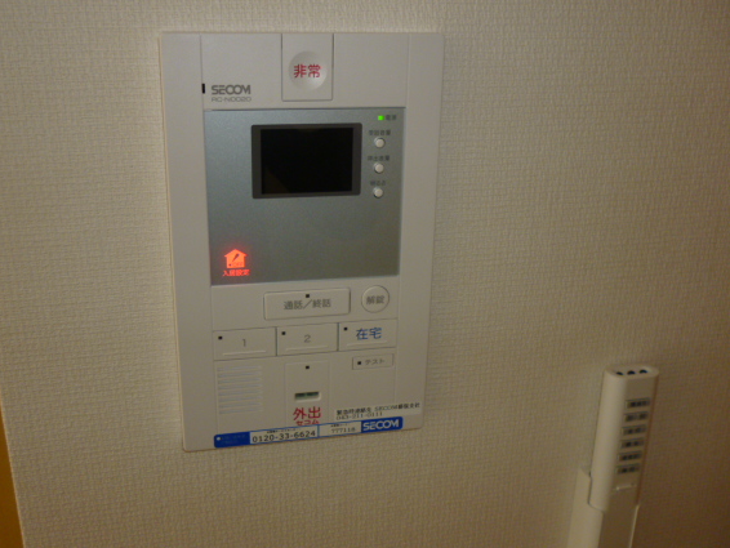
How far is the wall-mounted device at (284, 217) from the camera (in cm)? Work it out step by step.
Endpoints: (300, 33), (300, 440)
Actual size ~ 28.0 cm
Size in the image = 440 - 33 = 407 px
Focal length ~ 670 px
Depth = focal length * actual size / size in the image = 670 * 28.0 / 407 = 46.1 cm
